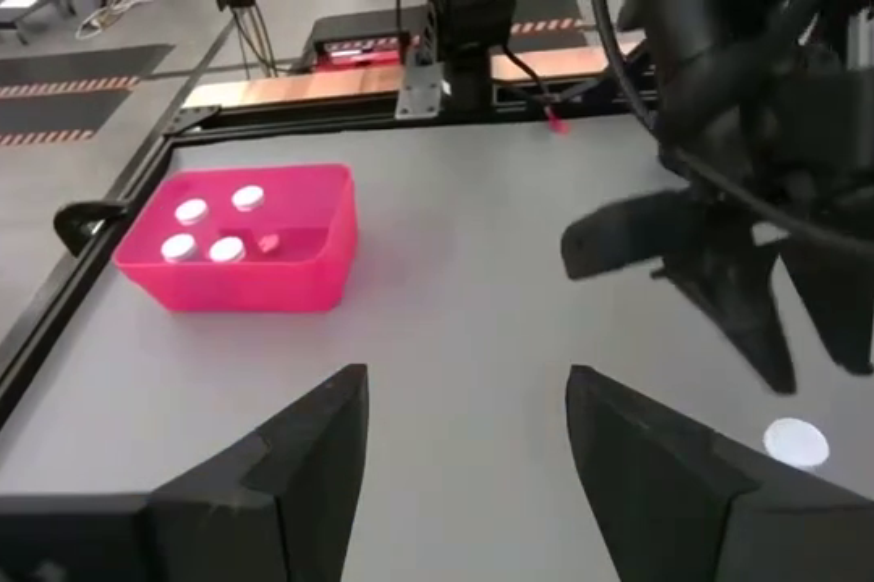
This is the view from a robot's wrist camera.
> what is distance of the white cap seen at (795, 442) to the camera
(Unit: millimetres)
262 millimetres
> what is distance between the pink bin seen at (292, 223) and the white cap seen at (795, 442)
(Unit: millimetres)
429 millimetres
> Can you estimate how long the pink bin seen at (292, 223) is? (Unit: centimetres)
19.8 centimetres
